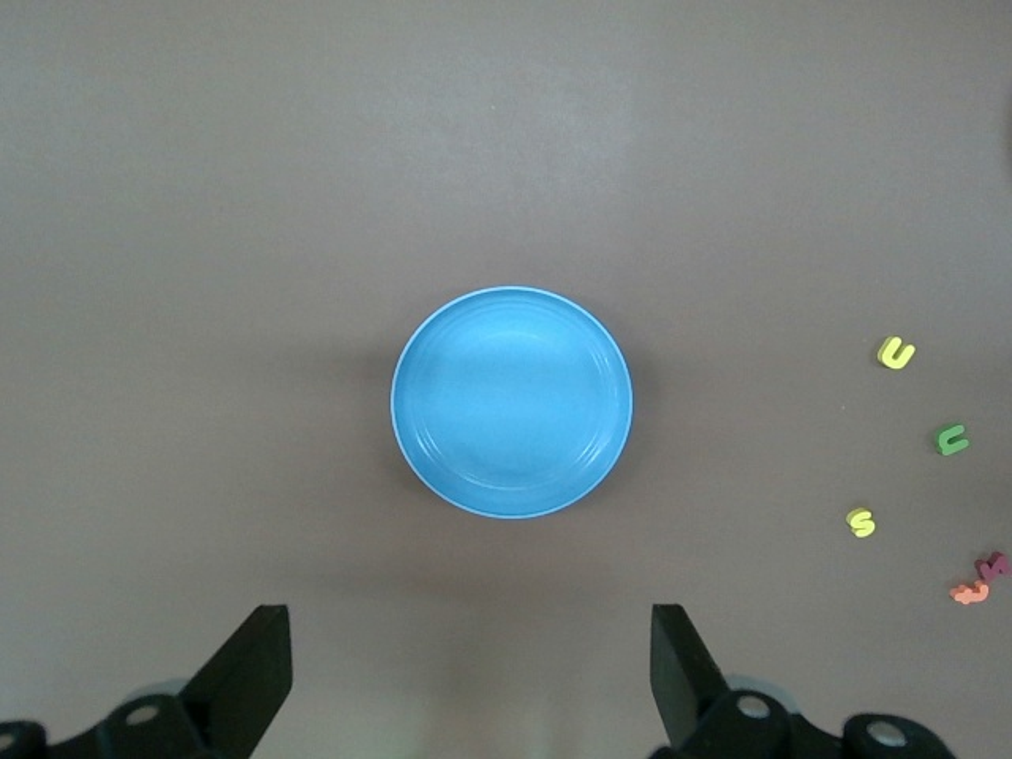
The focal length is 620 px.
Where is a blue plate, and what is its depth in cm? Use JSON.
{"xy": [511, 396], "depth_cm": 51.8}
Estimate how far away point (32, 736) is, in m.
0.097
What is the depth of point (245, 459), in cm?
53.5
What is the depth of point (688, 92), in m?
0.465
